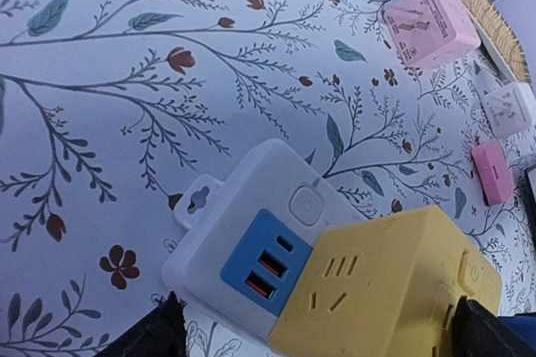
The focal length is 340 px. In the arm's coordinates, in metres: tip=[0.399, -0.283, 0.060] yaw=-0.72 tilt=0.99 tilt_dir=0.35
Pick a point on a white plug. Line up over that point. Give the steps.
White plug: pixel (238, 261)
Where the gripper would land: (318, 323)
Offset right in the image ≈ -0.012 m
Offset up in the image ≈ 0.020 m
Image right, in the arm's axes = (cos(yaw), sin(yaw)) = (cos(-0.72), sin(-0.72)) = (0.752, -0.659)
Image up, in the arm's axes = (-sin(yaw), cos(yaw)) = (0.659, 0.752)
Move = offset right × image right + offset up × image up = -0.012 × (0.752, -0.659) + 0.020 × (0.659, 0.752) = (0.004, 0.023) m
Target = tip + move = (0.399, -0.283) + (0.004, 0.023) = (0.403, -0.260) m
Length of the move = √(0.004² + 0.023²) = 0.023 m
Lined up already (within 0.02 m)? 0.023 ≥ 0.02, so no
